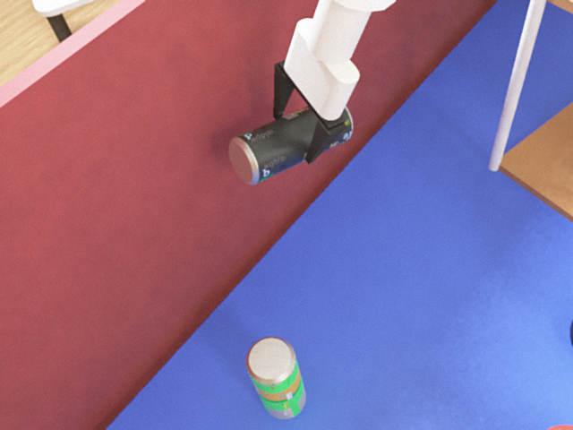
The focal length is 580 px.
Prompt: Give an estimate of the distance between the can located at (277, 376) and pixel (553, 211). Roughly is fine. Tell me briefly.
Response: Close to 19 inches.

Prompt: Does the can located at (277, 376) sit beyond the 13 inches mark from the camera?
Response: Yes

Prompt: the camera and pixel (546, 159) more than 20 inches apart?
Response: Yes

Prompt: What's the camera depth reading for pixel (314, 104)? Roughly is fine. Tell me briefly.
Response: 21 inches or so.

